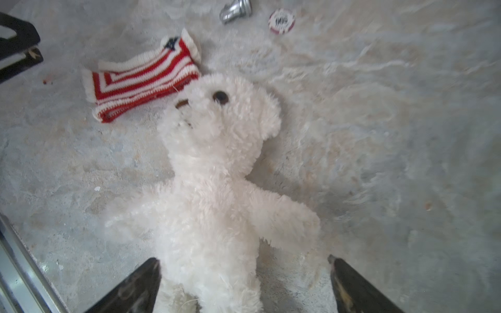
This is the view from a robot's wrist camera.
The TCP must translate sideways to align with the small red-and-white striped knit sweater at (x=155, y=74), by 12.8 cm left.
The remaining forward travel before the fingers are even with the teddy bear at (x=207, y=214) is 5.9 cm.
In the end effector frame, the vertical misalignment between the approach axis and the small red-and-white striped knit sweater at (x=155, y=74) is 8.7 cm up.
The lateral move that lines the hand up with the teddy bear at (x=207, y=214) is 2.8 cm left.
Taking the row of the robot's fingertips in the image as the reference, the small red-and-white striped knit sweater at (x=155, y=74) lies above it.
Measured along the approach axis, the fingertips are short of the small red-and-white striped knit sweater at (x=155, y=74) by 24.1 cm.
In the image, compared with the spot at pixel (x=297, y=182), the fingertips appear lower.
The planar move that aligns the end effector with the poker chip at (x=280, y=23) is 6.6 cm right and 15.4 cm up.
